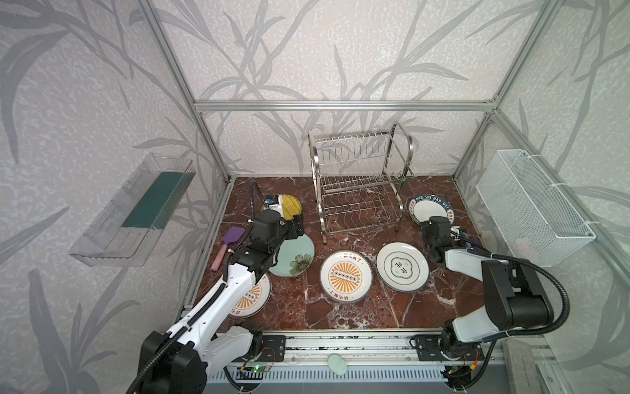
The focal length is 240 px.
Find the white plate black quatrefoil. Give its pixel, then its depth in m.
(403, 267), 0.928 m
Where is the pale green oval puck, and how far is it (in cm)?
(335, 361), 71.4 cm
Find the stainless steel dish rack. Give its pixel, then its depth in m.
(357, 185), 0.762 m
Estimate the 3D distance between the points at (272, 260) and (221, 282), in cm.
14.1
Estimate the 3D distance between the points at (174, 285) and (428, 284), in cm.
92.6
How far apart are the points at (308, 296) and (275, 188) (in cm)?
56.3
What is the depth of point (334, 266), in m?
0.927
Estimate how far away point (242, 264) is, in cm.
55.3
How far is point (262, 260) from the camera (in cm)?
56.8
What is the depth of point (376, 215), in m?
1.088
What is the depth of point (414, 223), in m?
1.041
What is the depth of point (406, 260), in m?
0.943
